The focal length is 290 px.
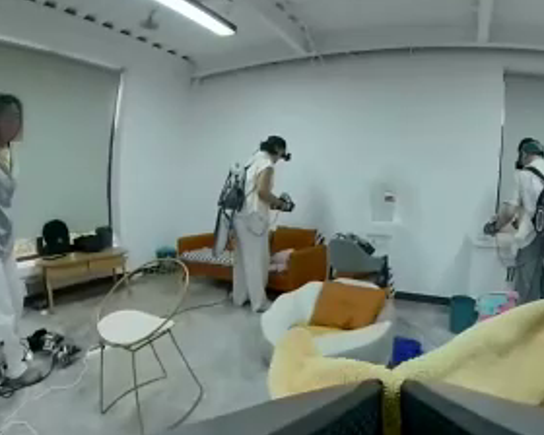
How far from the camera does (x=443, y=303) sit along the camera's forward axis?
270.8 centimetres

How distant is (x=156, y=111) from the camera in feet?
14.075

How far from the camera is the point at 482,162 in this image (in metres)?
2.437

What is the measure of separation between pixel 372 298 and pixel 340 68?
2733 mm

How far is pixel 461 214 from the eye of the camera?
2.585 m

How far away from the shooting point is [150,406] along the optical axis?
5.187 ft

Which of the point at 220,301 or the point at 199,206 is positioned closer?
the point at 220,301

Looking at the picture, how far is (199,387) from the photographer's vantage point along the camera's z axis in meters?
1.761

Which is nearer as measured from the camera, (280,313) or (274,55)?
(280,313)

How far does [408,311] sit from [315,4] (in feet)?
10.675

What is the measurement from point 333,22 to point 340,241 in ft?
7.821

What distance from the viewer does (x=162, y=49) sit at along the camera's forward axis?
161.54 inches

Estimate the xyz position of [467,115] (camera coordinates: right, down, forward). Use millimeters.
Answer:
(1929, -1136, 2510)

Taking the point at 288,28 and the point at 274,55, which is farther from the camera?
the point at 274,55

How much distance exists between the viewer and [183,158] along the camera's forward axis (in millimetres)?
4758

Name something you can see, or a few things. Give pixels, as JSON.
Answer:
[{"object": "yellow towel", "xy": [440, 368]}]

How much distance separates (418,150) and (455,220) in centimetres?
86.8

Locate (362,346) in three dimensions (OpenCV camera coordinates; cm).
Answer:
(50.1, 79.1, 163.2)
